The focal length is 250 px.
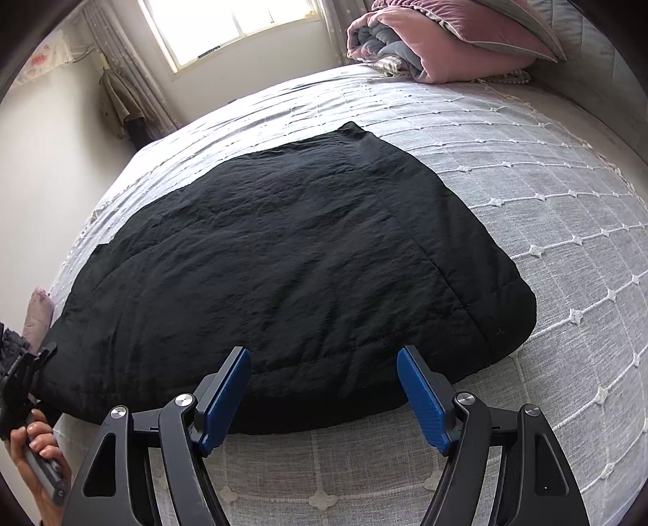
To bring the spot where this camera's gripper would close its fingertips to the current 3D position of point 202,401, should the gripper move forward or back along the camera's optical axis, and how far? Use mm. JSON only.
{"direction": "back", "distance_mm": 58}

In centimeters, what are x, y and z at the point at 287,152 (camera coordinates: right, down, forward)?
(-5.3, -18.7, 31.5)

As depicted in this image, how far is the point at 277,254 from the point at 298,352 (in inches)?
3.08

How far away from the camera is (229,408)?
0.08m

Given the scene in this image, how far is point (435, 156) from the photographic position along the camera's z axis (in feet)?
0.88

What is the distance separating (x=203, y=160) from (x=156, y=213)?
0.27 m

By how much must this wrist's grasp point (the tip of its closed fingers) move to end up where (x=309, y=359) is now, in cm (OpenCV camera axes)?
(-1.0, 0.5, 0.3)

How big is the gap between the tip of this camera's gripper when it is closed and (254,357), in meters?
0.04

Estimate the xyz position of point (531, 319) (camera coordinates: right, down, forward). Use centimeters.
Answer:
(11.9, 2.0, 10.7)

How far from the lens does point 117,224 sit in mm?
480

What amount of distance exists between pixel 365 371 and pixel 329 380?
0.064ft

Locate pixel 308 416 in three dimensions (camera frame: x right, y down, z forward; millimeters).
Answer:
(-9, 74, 126)

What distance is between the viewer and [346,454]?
127 millimetres

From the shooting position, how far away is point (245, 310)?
0.519 ft

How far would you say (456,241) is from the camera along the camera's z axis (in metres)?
0.14

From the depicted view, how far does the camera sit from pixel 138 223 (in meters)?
0.29

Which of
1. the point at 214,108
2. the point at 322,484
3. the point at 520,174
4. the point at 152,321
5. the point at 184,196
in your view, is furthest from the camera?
the point at 214,108

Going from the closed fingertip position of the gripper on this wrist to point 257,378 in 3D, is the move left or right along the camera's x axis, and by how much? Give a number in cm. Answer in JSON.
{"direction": "left", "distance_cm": 4.0}

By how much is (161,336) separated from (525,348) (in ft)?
0.88

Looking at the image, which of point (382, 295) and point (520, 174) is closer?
point (382, 295)

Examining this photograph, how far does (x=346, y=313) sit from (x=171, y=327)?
133 millimetres

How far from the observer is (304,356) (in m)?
0.13

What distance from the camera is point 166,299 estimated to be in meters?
0.18

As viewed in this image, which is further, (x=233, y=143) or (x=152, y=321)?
(x=233, y=143)

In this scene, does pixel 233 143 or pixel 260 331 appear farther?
pixel 233 143

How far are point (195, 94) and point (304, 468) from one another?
2.60 metres

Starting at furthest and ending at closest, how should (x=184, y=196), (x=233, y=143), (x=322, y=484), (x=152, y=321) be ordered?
(x=233, y=143) → (x=184, y=196) → (x=152, y=321) → (x=322, y=484)
